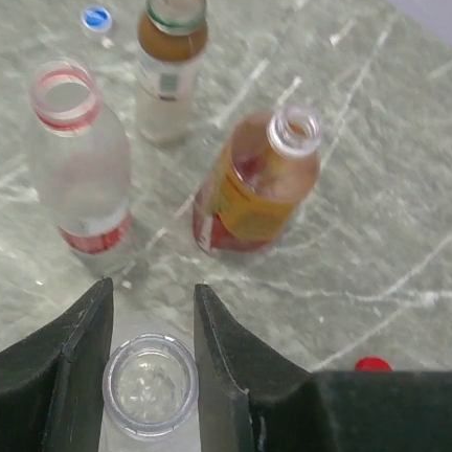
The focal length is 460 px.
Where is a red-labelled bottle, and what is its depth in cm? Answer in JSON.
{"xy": [78, 164], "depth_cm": 23.8}
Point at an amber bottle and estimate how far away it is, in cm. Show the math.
Location: (256, 179)
Edge pixels: (218, 157), (300, 205)
Size in the image = sqrt((300 - 218)^2 + (205 - 157)^2) = 95 px
Actual size: about 6.3 cm
Distance from the camera = focal length * actual size / size in the image = 460 * 6.3 / 95 = 30.5 cm
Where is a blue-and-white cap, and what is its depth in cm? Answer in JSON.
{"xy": [96, 18], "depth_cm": 47.2}
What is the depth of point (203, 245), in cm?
40.7
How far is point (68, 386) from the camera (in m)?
0.079
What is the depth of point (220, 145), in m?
0.454
